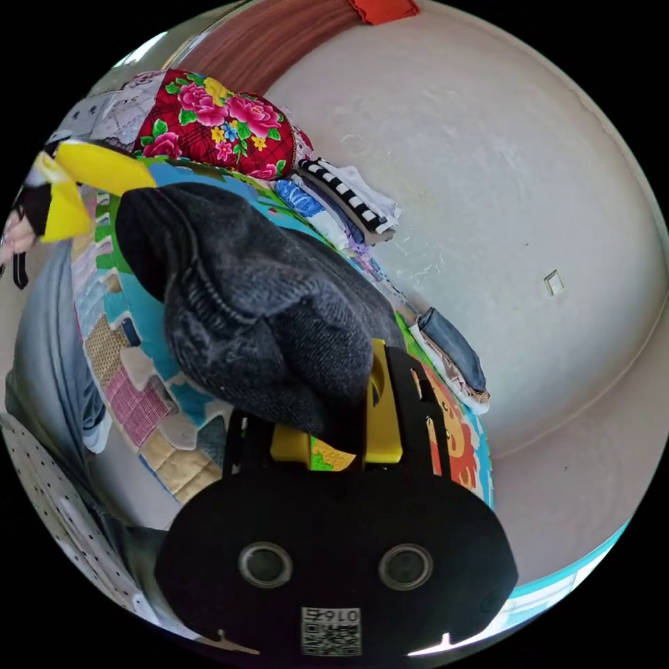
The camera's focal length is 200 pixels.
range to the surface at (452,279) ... 0.77 m
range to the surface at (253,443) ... 0.06 m
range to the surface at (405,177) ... 0.66 m
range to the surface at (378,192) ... 0.73 m
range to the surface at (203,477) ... 0.11 m
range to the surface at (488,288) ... 0.71 m
